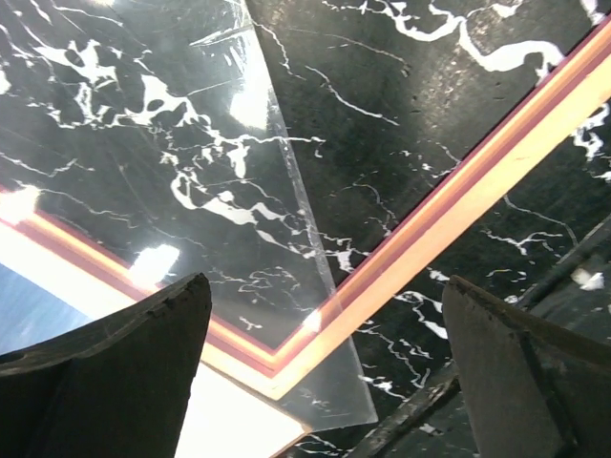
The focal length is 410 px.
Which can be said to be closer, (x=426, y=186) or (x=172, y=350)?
(x=172, y=350)

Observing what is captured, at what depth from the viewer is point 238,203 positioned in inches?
9.40

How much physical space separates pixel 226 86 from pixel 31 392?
174mm

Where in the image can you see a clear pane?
(250, 239)

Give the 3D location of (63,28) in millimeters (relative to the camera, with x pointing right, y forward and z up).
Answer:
(-116, 205, 97)

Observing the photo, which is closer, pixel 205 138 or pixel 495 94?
pixel 495 94

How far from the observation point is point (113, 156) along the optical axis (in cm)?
23.3

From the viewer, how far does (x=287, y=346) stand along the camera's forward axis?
28.0 cm

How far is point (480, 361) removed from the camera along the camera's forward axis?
109mm

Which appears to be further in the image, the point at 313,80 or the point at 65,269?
the point at 65,269

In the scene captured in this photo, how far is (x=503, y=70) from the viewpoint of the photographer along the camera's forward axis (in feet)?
0.63

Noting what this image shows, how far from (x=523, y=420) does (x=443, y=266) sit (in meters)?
0.17

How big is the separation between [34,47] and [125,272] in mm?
132

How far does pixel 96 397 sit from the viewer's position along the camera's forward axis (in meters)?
0.08

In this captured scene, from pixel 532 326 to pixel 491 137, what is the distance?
0.455ft

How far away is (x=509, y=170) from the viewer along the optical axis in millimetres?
197

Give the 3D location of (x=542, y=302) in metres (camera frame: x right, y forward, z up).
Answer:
(0.150, 0.251, -0.047)

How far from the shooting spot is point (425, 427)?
0.32 metres
